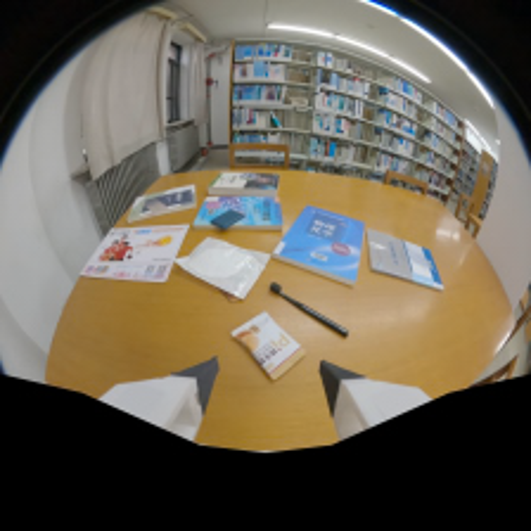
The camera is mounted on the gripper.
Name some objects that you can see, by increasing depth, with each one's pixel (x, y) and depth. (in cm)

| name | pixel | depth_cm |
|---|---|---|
| black toothbrush | [337, 328] | 35.1 |
| white plastic package | [231, 269] | 45.0 |
| colorful magazine | [143, 254] | 48.6 |
| colorful magazine | [389, 254] | 51.5 |
| blue book | [325, 242] | 52.8 |
| blue book | [259, 212] | 61.9 |
| wooden chair | [389, 176] | 101.2 |

